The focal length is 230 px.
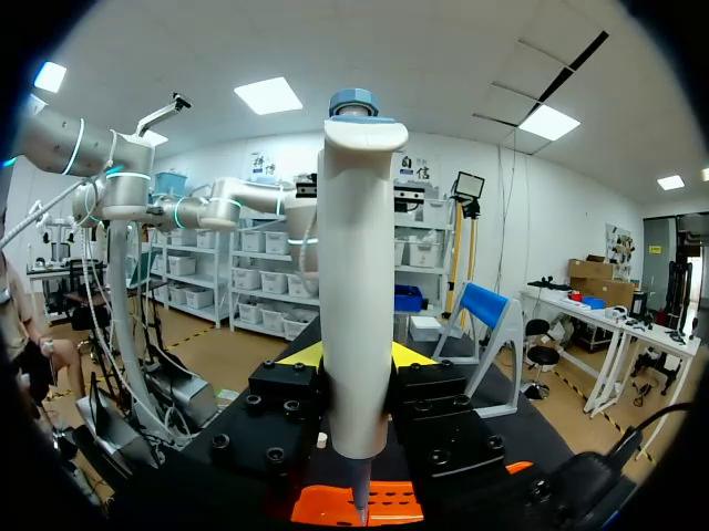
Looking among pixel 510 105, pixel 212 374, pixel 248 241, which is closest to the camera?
pixel 212 374

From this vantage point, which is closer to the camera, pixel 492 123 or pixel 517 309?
pixel 517 309

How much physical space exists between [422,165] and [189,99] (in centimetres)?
291.2

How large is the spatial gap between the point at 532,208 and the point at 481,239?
0.971 m

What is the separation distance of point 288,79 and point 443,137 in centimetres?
198.5

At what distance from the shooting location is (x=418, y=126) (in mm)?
2469

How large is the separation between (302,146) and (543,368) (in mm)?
3956

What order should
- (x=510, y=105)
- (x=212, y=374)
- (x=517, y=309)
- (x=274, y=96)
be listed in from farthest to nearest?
(x=274, y=96), (x=510, y=105), (x=212, y=374), (x=517, y=309)

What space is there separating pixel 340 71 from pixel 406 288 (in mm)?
2339

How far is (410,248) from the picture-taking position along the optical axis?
6.884ft

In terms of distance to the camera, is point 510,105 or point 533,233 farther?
point 533,233

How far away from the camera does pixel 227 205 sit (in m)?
0.677

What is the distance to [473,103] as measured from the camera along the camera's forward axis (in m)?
1.749

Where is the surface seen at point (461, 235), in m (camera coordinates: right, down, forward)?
(1.201, -0.270, 2.565)

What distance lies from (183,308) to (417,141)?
382.7 centimetres

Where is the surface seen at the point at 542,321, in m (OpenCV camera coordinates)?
(1.602, 0.556, 1.528)

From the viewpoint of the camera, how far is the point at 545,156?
7.662ft

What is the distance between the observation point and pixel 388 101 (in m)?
2.005

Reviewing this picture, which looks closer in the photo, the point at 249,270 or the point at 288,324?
the point at 288,324

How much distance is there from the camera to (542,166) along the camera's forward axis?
243.1 cm

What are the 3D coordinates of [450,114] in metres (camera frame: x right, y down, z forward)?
(0.993, -1.568, 2.065)

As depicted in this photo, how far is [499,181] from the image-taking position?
2.519m

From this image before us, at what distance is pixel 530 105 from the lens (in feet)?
4.792
